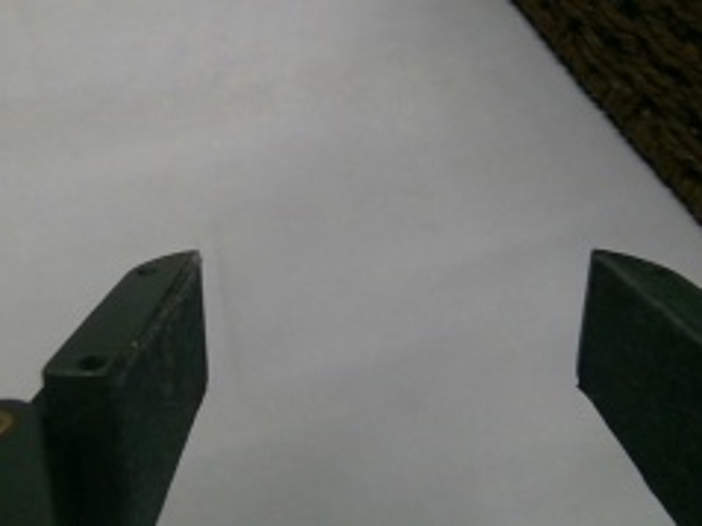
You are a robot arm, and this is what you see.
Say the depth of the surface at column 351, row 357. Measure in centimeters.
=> 15.7
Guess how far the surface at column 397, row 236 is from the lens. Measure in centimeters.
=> 17.7
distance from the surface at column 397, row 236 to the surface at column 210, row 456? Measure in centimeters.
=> 7.6
